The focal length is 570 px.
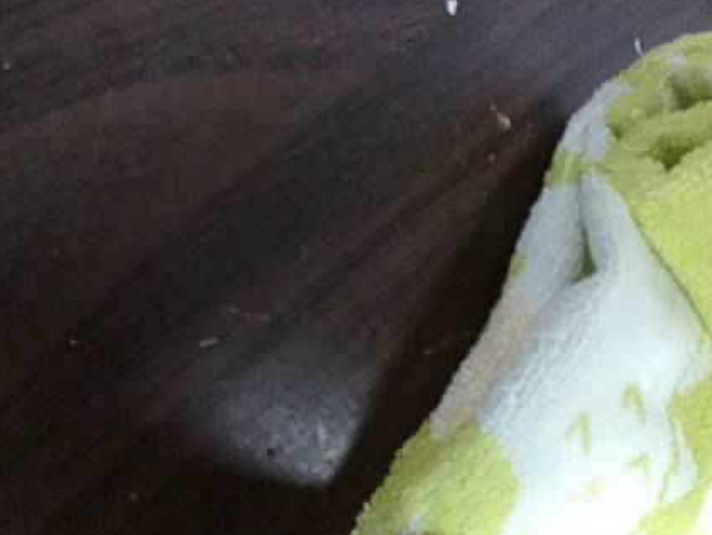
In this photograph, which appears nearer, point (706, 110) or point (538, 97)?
point (706, 110)

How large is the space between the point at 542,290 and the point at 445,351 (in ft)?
0.070

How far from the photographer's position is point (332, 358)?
93 millimetres

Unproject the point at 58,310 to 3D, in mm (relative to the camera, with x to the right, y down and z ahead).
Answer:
(-42, 6, 72)

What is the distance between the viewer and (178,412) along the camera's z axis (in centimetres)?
8.1

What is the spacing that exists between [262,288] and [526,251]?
5.2cm

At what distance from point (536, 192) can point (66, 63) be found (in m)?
0.092

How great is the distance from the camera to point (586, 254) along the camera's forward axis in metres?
0.101

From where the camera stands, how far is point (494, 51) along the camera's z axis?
0.109 m

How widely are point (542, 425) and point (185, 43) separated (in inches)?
3.31

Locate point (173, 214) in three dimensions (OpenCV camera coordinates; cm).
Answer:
(-2.7, -0.8, 8.0)

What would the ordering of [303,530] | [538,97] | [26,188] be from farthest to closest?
[538,97], [303,530], [26,188]

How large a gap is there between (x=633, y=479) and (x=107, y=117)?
12.0 cm

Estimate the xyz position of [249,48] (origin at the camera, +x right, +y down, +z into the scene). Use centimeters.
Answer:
(-1.7, -3.4, 8.5)

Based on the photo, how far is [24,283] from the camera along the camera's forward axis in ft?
0.230

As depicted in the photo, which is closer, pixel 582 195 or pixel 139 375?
pixel 139 375

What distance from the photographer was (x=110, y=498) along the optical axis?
75 millimetres

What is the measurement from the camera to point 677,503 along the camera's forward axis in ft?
0.386

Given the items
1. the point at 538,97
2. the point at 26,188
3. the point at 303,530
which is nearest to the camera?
the point at 26,188

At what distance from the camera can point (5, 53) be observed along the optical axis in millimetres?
67

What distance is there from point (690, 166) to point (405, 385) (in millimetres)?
66

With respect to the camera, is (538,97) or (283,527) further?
(538,97)

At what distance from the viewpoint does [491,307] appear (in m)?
0.109
